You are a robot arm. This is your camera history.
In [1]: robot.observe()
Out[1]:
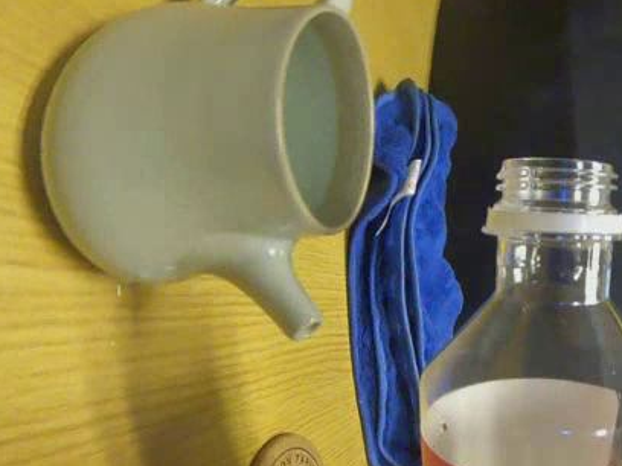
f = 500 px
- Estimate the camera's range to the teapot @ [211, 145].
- 83 mm
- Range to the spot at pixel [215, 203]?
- 86 mm
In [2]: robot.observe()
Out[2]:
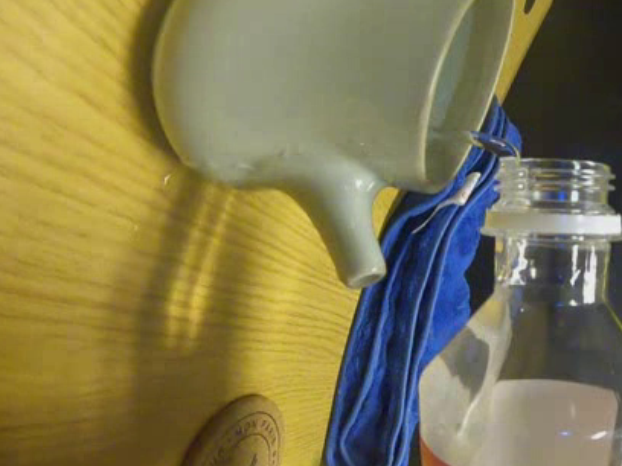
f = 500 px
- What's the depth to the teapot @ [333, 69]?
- 74 mm
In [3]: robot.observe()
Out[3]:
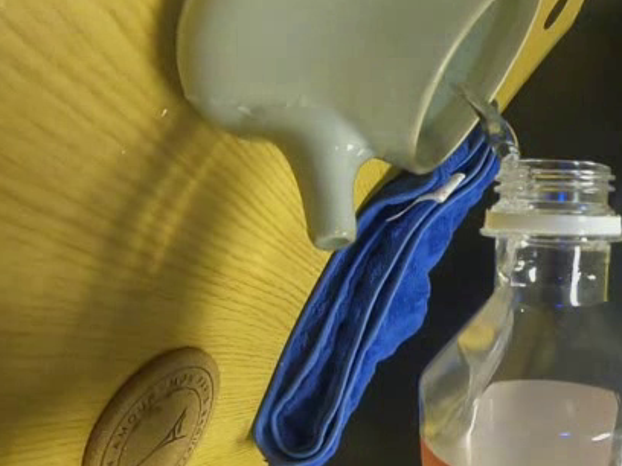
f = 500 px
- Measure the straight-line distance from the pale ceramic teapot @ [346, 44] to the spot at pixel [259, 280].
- 156 mm
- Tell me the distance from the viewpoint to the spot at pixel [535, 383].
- 81 mm
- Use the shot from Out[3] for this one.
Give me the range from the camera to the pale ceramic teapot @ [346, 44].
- 74 mm
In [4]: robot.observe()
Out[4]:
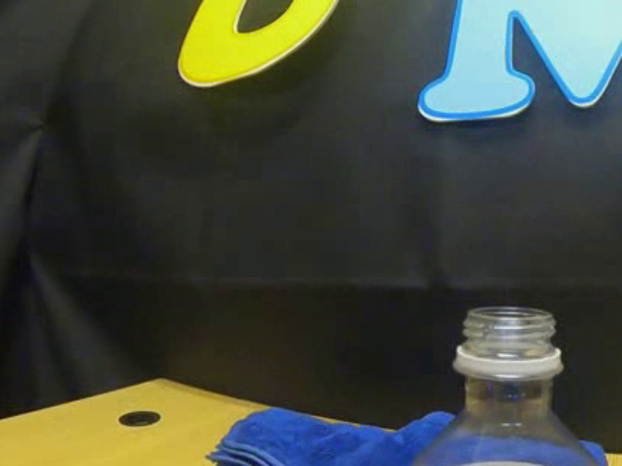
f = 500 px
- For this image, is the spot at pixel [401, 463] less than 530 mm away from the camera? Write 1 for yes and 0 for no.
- 1
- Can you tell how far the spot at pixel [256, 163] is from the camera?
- 609 mm
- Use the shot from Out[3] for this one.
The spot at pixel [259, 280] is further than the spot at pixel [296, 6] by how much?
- 142 mm
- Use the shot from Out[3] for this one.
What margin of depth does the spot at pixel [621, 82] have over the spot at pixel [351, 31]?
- 369 mm
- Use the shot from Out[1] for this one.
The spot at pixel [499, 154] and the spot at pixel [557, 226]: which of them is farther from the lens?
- The spot at pixel [499, 154]
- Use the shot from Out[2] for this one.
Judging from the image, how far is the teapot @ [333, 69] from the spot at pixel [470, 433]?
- 81 mm
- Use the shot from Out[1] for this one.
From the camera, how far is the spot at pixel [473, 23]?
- 579 mm
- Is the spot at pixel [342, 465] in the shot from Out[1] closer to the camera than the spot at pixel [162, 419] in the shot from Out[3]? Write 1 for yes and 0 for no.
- 0
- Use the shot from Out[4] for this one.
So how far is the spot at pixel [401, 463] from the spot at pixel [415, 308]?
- 191 mm
